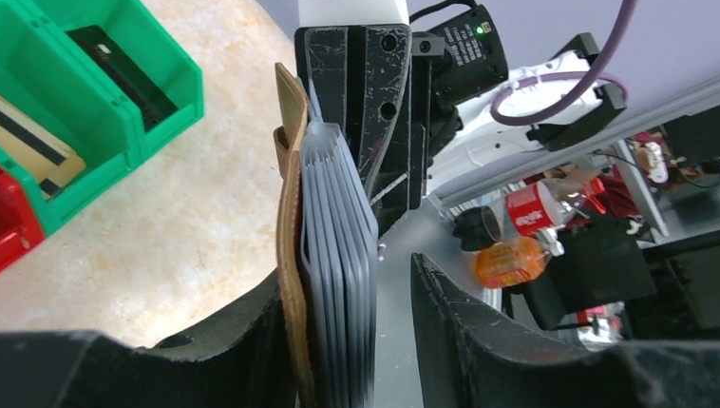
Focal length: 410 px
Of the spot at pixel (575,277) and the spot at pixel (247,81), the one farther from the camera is the spot at pixel (575,277).
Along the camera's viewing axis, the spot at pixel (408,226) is 34.4 in out.
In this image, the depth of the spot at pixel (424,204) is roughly 37.8 in.
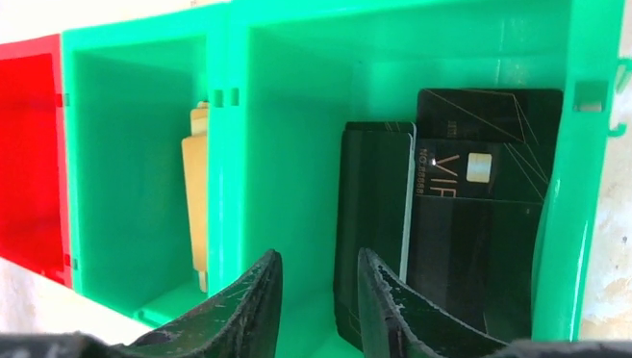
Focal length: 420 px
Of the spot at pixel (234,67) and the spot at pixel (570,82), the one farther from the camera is the spot at pixel (234,67).
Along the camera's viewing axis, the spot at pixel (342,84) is 7.5 in out.
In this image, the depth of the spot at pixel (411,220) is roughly 6.7 in.
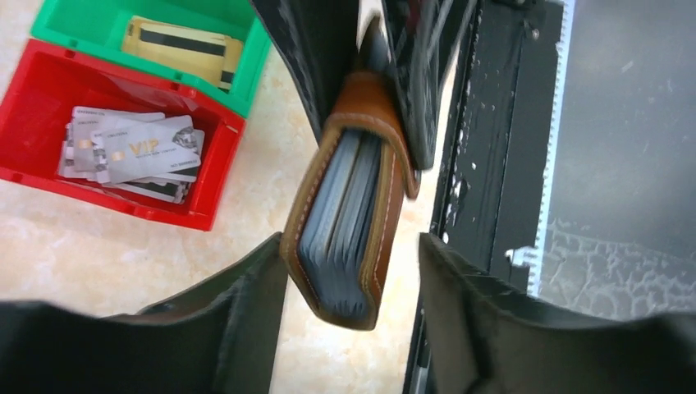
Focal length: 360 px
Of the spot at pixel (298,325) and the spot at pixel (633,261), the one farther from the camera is the spot at pixel (633,261).
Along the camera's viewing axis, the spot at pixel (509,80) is 17.6 in out.
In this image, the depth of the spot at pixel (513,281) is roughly 16.3 in.
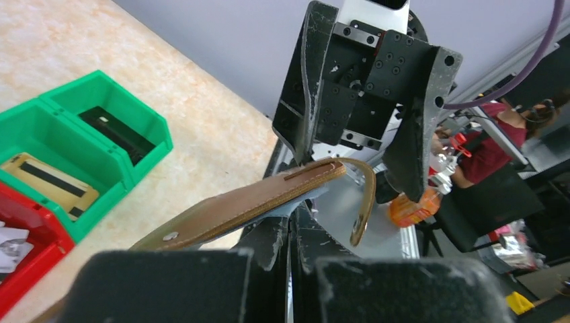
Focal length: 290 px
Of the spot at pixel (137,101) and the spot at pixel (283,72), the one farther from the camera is the spot at pixel (283,72).
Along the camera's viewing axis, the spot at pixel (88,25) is 25.7 in out.
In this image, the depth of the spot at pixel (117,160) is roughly 17.3 in.
